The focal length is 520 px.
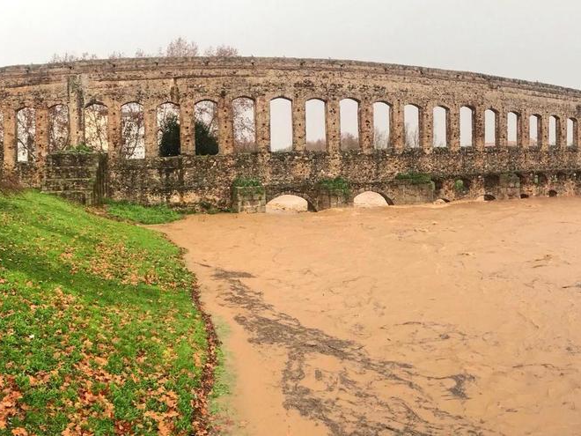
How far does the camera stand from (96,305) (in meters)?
7.87

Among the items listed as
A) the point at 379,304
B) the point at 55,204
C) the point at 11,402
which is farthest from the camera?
the point at 55,204

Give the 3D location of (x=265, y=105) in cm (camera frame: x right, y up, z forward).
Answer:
(-117, 520, 2377)

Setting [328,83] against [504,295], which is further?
[328,83]

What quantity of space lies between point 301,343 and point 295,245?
7.39 m

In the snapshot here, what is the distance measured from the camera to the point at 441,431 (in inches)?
229

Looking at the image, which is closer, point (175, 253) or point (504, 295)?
point (504, 295)

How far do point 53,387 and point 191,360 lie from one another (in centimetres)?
203

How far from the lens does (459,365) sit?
745 cm

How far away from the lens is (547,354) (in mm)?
7733

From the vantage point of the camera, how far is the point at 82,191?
1867cm

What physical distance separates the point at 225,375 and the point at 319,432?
5.60 ft

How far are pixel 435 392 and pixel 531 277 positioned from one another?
5959 millimetres

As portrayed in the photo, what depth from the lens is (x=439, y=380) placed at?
7.03 meters

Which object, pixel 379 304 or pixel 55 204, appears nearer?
pixel 379 304

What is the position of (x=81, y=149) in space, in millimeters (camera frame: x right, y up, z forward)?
(-8114, 2665, 19619)

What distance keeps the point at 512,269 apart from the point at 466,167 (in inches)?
682

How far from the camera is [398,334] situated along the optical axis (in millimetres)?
8584

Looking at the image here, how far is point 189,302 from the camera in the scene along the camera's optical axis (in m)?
9.56

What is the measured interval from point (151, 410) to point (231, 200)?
1751 centimetres

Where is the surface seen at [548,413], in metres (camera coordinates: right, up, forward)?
(3.02, -2.29, 6.19)

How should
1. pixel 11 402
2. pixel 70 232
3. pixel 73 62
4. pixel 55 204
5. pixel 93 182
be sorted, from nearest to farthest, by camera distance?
pixel 11 402 < pixel 70 232 < pixel 55 204 < pixel 93 182 < pixel 73 62

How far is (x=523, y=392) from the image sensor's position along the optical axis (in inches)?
263
